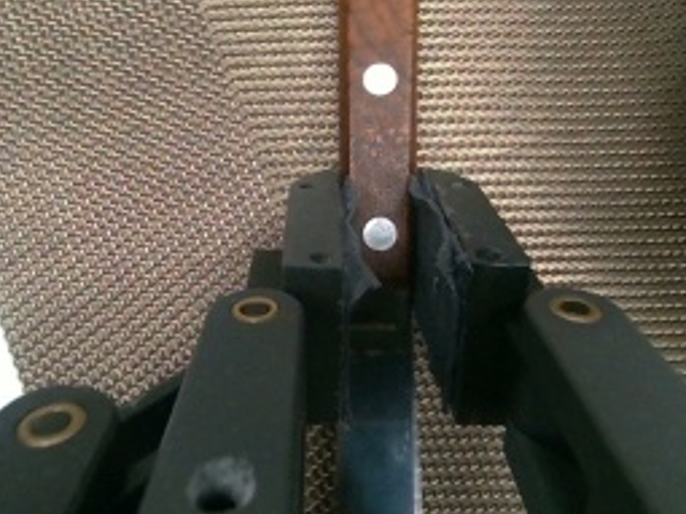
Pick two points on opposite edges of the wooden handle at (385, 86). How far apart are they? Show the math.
Actual size: about 1.1 cm
Edge pixels: (343, 86), (412, 86)
Size in the image = 412 - 343 = 69 px
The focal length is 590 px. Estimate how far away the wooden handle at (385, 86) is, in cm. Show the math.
Depth = focal length * actual size / size in the image = 590 * 1.1 / 69 = 9.4 cm
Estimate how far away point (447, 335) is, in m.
0.08
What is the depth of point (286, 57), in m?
0.12
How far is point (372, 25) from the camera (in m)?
0.09
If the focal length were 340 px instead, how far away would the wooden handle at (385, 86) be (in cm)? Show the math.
Depth = focal length * actual size / size in the image = 340 * 1.1 / 69 = 5.4 cm
